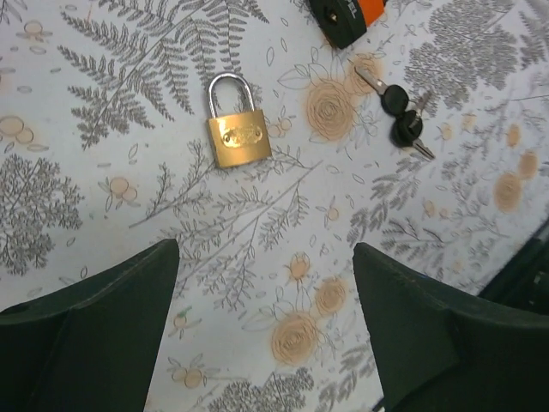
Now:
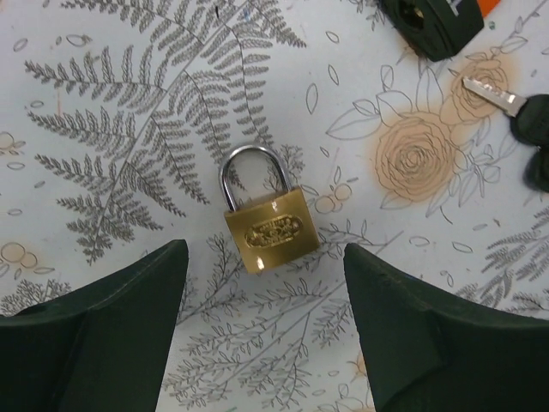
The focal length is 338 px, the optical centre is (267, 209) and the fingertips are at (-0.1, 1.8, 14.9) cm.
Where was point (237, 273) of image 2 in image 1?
[207, 175]
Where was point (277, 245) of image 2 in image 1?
[244, 146]
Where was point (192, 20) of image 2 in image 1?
out of view
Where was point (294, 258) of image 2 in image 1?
[254, 162]
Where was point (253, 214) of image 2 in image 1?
[229, 120]
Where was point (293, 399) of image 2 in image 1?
[240, 300]
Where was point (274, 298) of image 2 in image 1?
[233, 201]
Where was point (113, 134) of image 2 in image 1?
[129, 45]
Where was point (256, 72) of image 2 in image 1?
[237, 30]
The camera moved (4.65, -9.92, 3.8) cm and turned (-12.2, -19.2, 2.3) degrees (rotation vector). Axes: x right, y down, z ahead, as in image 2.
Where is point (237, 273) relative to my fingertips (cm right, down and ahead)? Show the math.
In image 1: (207, 175)
Lens distortion: small
Corrected for the turn = (207, 175) rotated by (12.2, 19.2, -2.3) degrees = (319, 99)
Parallax in y = 99 - 273 = -174 px
Pixels from centre = 99 - 209 = -110 px
Depth = (focal length × move down - pixels from centre × move ahead) / parallax = (338 × (-9.92) - (-110) × 3.8) / (-174) = (-3352.96 - (-418)) / (-174) = -2934.96 / (-174) = 16.9 cm
Right of the camera = (x - centre x) × depth / focal length = (237 - 267) × 16.9 / 338 = -1.5 cm
Down from the camera = (y - centre y) × depth / focal length = (273 - 209) × 16.9 / 338 = 3.2 cm
Offset = (right, down, depth) - fingertips = (-1.5, 3.2, 16.9) - (-0.1, 1.8, 14.9) = (-1.4, 1.4, 2.0) cm
If I closed now, would that point be between the fingertips? no
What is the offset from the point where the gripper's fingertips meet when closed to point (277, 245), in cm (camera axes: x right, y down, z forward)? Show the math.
In image 1: (244, 146)
Lens distortion: small
Corrected for the turn = (244, 146) rotated by (12.2, 19.2, -2.3) degrees = (358, 62)
Parallax in y = 62 - 245 = -183 px
Pixels from centre = 62 - 209 = -147 px
Depth = (focal length × move down - pixels from centre × move ahead) / parallax = (338 × (-9.92) - (-147) × 3.8) / (-183) = (-3352.96 - (-558.6)) / (-183) = -2794.36 / (-183) = 15.3 cm
Right of the camera = (x - centre x) × depth / focal length = (277 - 267) × 15.3 / 338 = 0.5 cm
Down from the camera = (y - centre y) × depth / focal length = (245 - 209) × 15.3 / 338 = 1.6 cm
Offset = (right, down, depth) - fingertips = (0.5, 1.6, 15.3) - (-0.1, 1.8, 14.9) = (0.6, -0.2, 0.4) cm
If I closed now, would that point be between the fingertips? yes
